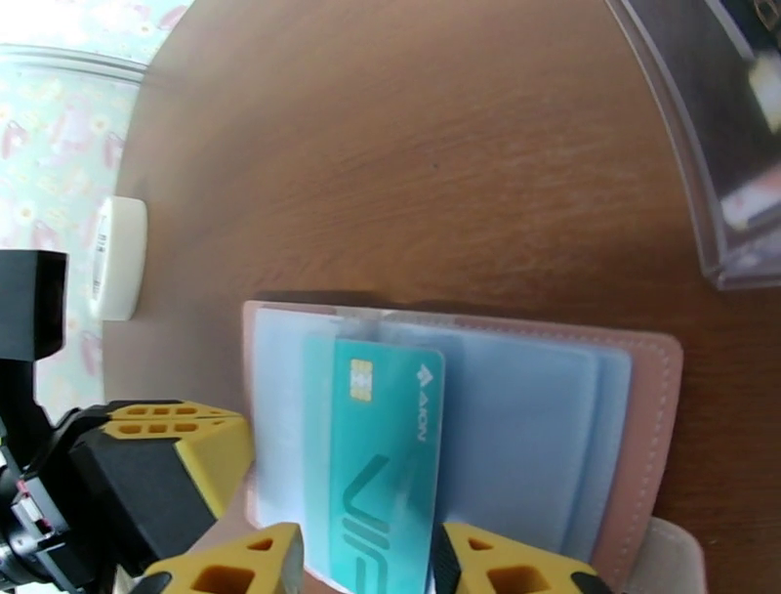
(1) If the arm must stay on the far side of the tape roll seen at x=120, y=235 from the teal credit card seen at x=386, y=386, which side of the tape roll should it be on, right or left?
Solution: left
(2) If the gripper were lined up over the teal credit card seen at x=386, y=386 but meant to reach the tape roll, which way should it shift in the image, right or left?
Solution: left
(3) Pulled directly away from the camera, would the teal credit card seen at x=386, y=386 lead the way ahead of the tape roll?
Solution: no
